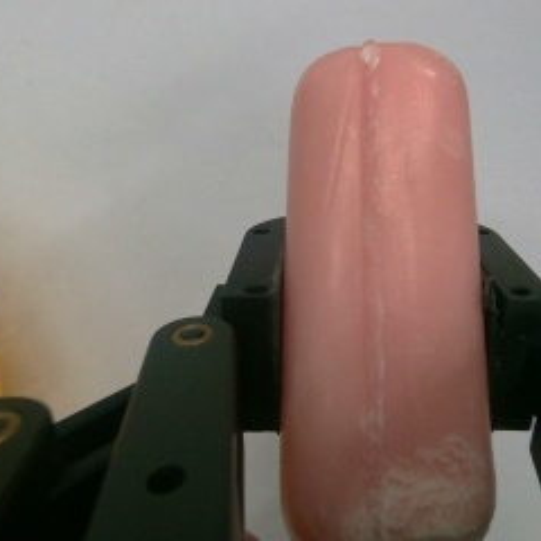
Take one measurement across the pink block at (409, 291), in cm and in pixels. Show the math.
Actual span ≈ 3.3 cm
Endpoints: (285, 291), (479, 291)
Span in pixels = 479 − 285 = 194 px
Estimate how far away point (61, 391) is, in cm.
17.3
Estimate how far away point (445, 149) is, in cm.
8.6
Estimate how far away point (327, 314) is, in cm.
7.9
